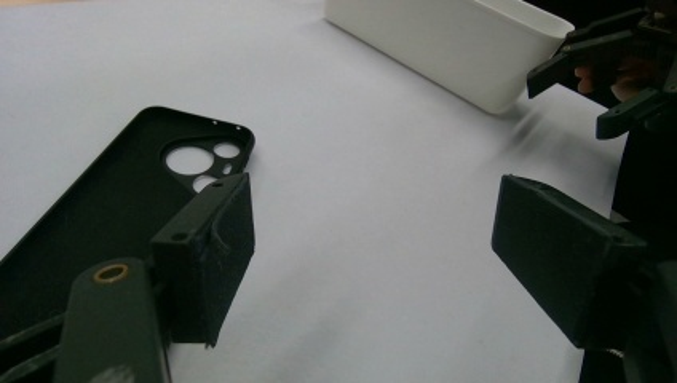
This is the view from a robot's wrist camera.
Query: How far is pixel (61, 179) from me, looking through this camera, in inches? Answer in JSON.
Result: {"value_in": 7.6}
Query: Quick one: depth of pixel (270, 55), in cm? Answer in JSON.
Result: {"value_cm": 35.3}
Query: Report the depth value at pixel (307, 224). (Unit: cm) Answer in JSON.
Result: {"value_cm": 21.5}
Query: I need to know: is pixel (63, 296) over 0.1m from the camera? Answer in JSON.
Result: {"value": true}
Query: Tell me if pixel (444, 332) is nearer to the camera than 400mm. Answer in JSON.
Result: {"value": true}
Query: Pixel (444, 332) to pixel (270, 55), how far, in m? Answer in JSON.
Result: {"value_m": 0.300}
